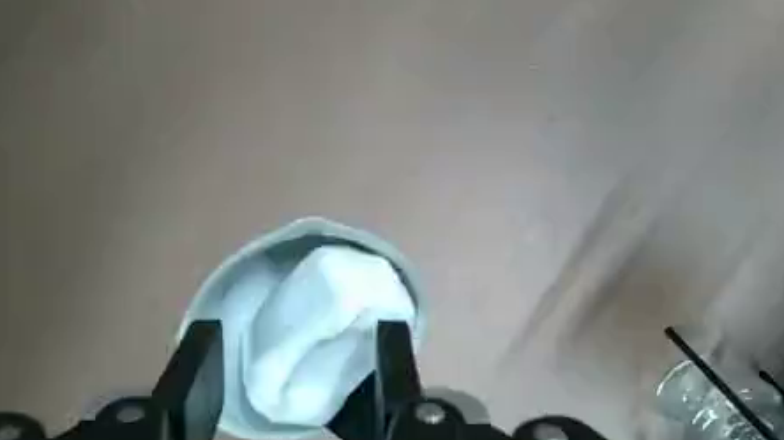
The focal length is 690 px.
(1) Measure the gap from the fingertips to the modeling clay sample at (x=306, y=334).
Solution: about 0.7 cm
